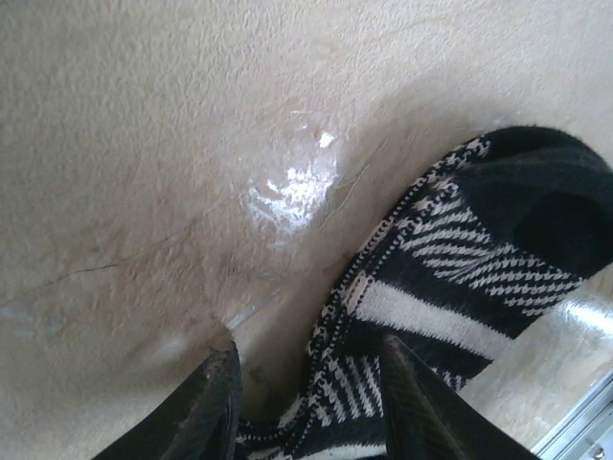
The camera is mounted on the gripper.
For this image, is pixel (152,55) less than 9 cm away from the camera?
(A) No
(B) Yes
(B)
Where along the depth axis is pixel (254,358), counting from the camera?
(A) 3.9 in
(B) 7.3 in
(A)
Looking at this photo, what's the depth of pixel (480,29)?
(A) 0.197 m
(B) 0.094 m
(B)
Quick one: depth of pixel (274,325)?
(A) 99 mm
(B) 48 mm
(A)
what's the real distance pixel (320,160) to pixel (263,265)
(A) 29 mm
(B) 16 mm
(A)
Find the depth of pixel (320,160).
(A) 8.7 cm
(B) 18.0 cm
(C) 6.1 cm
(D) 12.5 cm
(A)
